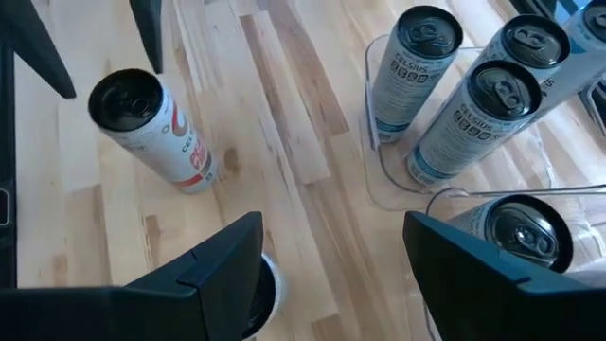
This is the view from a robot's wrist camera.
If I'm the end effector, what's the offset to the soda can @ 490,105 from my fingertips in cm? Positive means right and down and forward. [12.2, -2.2, 13.0]
